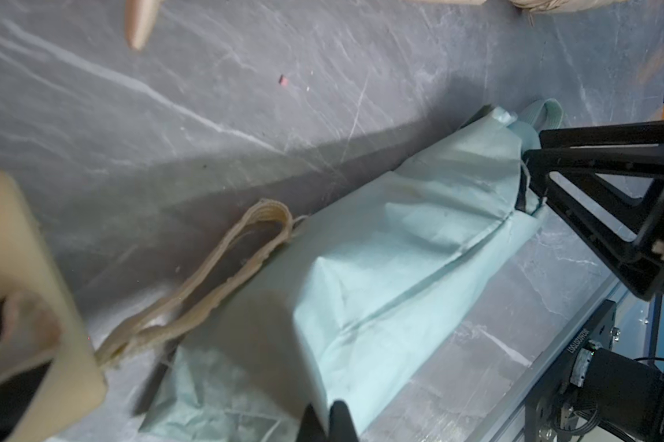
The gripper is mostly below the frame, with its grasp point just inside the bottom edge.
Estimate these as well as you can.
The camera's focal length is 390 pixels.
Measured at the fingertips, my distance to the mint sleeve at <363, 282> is 4.2 cm.
